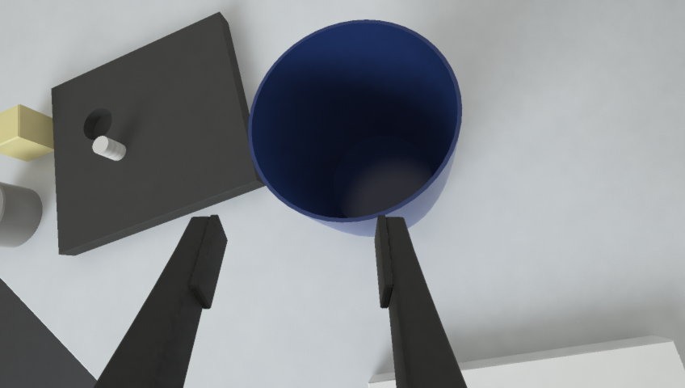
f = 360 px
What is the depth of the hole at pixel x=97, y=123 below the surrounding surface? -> 0.009 meters.
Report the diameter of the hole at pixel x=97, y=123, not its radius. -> 0.027 meters.
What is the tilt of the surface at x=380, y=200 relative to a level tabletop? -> 0 deg.
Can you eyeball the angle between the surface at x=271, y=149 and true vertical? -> 1 deg.
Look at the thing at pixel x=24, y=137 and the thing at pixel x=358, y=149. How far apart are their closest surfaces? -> 0.240 meters.
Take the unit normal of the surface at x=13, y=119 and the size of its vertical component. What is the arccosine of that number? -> 1 deg.
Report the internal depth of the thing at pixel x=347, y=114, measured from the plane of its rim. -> 0.098 meters.
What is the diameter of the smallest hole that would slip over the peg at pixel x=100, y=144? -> 0.013 meters.
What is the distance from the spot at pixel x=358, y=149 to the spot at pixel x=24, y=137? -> 0.263 meters.
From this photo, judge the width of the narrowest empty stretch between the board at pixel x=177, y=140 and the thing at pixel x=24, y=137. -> 0.011 meters.
